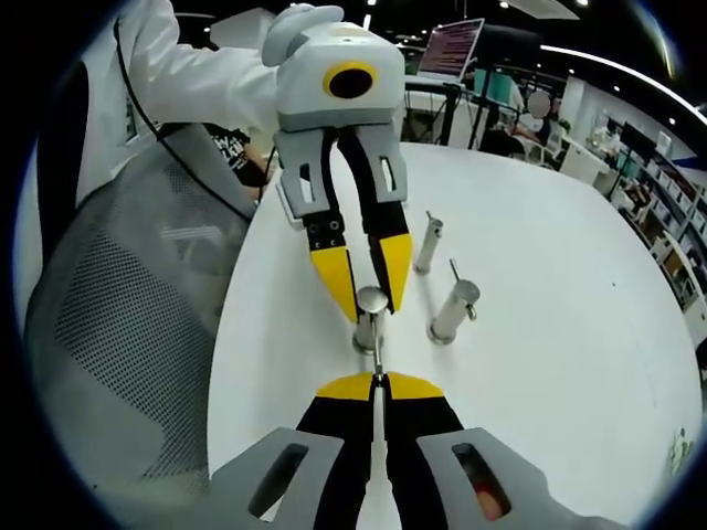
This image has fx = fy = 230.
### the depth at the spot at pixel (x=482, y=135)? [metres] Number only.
1.716

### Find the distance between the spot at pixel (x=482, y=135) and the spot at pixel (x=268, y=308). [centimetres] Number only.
228.5

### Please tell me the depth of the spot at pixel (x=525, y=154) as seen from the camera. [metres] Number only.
1.738

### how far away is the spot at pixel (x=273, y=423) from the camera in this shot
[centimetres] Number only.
13.7

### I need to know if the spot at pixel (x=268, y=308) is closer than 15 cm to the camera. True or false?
False.

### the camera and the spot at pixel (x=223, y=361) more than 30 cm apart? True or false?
False.

